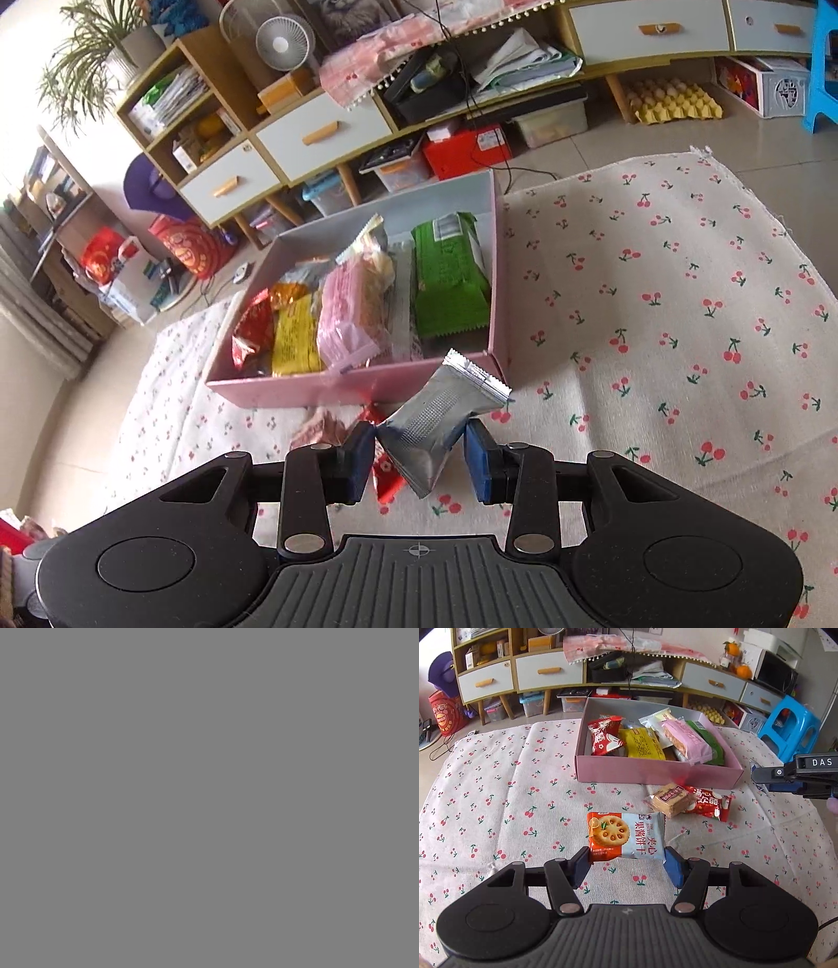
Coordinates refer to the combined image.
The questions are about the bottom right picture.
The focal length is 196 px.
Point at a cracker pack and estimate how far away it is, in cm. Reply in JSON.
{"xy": [670, 798], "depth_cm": 22.7}
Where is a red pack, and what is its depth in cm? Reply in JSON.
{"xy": [710, 804], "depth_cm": 23.2}
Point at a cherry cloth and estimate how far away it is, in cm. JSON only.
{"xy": [497, 798], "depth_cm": 22.6}
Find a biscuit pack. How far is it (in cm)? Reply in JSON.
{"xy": [626, 836], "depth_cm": 13.9}
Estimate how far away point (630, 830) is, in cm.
14.2
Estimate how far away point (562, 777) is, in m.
0.26
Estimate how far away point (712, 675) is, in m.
0.89
